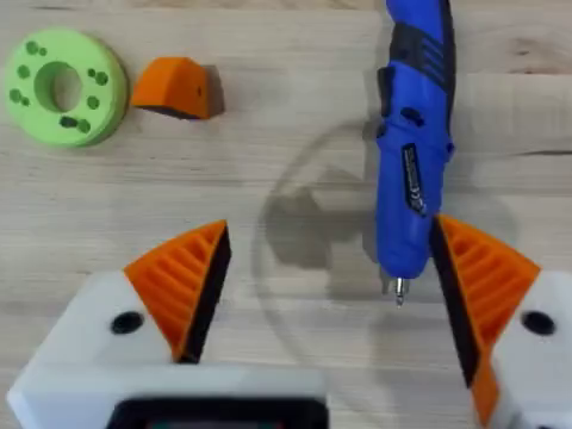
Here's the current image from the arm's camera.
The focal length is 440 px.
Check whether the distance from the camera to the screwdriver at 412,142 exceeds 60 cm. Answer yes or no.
no

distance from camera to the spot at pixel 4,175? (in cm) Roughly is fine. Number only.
38

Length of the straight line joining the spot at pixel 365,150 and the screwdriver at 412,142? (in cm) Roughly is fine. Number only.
5

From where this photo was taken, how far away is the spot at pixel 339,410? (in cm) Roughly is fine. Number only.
37

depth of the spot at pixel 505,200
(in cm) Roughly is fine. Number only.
33

